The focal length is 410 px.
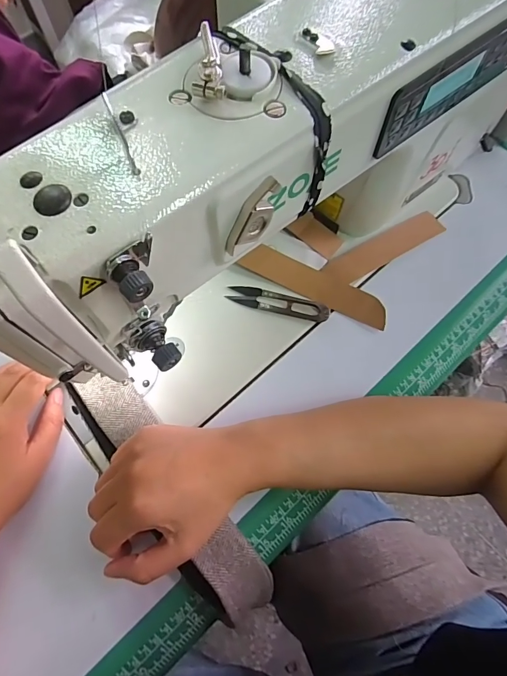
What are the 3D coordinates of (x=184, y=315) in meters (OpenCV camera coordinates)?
(-0.069, -0.023, 0.406)

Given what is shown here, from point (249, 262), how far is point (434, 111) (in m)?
0.204

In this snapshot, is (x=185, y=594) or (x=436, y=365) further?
(x=436, y=365)

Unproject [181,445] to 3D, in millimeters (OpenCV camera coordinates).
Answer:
(-54, 78, 309)

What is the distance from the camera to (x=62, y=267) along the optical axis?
179 millimetres

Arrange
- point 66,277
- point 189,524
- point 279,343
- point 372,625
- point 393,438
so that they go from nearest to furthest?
point 66,277, point 189,524, point 393,438, point 279,343, point 372,625

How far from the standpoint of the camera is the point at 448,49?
243 millimetres

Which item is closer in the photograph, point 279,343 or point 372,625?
point 279,343

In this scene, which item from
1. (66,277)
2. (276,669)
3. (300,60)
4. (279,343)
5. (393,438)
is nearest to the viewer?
(66,277)

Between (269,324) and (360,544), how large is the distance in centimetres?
27.0

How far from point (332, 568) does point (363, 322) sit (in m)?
0.274

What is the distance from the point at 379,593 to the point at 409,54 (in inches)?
19.06

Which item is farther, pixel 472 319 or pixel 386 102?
pixel 472 319

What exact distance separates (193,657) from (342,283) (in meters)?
0.448

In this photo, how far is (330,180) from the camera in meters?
0.268

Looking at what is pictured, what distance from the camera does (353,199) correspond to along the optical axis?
38.5 centimetres

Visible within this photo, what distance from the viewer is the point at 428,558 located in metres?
0.491

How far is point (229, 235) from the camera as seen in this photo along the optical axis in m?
0.238

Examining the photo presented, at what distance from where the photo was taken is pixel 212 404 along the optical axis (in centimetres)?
38.6

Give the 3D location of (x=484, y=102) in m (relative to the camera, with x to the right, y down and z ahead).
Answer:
(0.212, -0.218, 0.376)

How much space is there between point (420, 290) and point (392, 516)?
276 mm

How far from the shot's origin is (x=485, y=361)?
1.126m

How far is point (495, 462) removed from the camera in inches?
12.58
